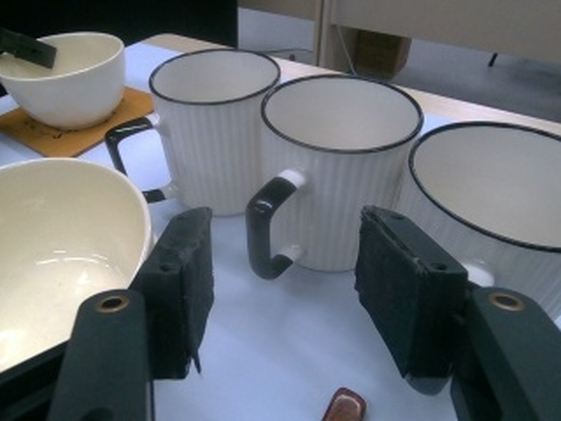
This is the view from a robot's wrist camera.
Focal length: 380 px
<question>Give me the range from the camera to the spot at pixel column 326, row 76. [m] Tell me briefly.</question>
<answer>Close to 0.239 m.</answer>
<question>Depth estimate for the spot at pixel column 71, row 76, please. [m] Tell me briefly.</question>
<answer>Estimated at 0.315 m.</answer>
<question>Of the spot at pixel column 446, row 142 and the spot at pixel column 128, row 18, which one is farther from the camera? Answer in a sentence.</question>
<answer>That would be the spot at pixel column 128, row 18.</answer>
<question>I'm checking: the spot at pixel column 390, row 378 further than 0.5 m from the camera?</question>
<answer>Nope</answer>
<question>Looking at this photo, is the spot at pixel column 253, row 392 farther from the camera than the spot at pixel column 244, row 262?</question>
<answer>Nope</answer>
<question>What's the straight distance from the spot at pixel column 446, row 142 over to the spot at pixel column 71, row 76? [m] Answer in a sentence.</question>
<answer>I'd say 0.300 m.</answer>
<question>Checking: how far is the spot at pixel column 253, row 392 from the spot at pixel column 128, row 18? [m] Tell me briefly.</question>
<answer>Straight line: 1.452 m.</answer>
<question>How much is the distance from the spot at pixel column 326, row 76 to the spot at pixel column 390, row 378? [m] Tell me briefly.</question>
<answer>0.176 m or so.</answer>
